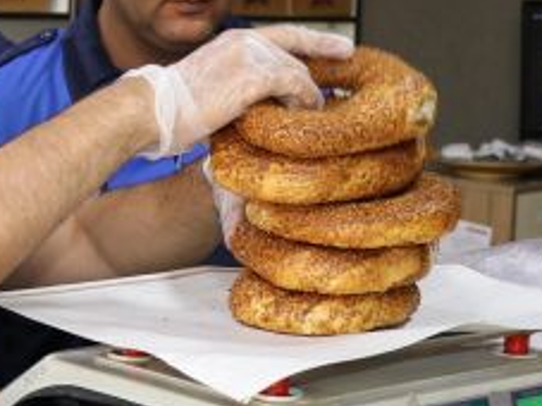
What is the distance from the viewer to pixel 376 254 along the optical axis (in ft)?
4.88

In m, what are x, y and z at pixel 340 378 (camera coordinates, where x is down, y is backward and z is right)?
(0.16, -1.41, 0.06)

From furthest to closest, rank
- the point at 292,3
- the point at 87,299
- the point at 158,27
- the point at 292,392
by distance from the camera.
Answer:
the point at 292,3 → the point at 158,27 → the point at 87,299 → the point at 292,392

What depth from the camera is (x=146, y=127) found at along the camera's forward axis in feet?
5.02

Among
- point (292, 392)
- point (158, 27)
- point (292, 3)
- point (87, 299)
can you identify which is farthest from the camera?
point (292, 3)

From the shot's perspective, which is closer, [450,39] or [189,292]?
[189,292]

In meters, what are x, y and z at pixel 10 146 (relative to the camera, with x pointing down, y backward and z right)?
(-0.05, -1.45, -0.26)

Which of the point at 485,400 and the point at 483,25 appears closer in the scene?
the point at 485,400

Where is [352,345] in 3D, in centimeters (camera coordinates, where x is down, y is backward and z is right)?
(13, -139, 7)

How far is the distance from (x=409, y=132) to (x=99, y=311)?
36 centimetres

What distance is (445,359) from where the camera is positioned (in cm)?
151

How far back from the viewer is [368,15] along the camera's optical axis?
581cm

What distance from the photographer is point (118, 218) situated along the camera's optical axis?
6.73 ft

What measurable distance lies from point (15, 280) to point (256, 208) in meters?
0.56

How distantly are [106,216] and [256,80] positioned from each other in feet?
1.77

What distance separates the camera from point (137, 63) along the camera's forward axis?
2.50 meters

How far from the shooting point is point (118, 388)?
1391 mm

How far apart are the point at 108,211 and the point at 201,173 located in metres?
0.15

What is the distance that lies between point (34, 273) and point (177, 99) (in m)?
0.54

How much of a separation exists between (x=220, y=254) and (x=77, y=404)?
2.80 feet

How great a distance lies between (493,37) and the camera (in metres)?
5.51

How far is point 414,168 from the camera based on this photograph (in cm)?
157

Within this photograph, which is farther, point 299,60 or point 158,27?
point 158,27
